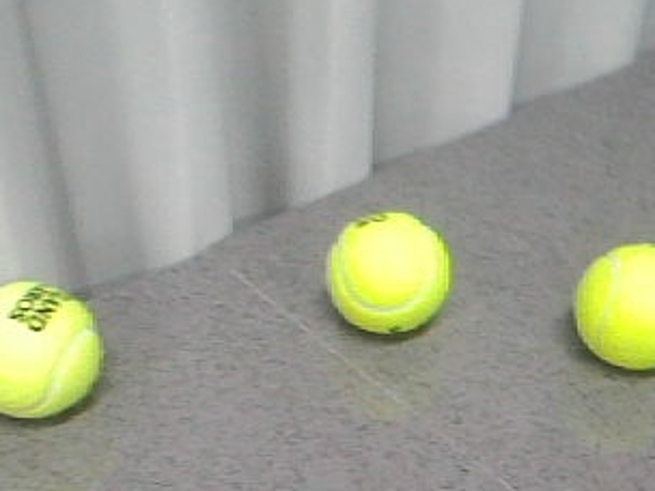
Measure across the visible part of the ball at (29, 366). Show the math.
Physical span ≈ 6.8 cm
Endpoints: (29, 281), (29, 416)
Span in the image = 416 - 281 = 135 px
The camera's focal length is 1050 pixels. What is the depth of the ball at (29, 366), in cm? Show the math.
Distance from the camera = focal length * physical span / span in the image = 1050 * 6.8 / 135 = 52.9 cm
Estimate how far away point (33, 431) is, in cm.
53.4
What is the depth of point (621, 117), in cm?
80.6
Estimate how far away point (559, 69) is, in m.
0.835
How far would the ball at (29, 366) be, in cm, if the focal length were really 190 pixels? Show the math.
Distance from the camera = focal length * physical span / span in the image = 190 * 6.8 / 135 = 9.6 cm
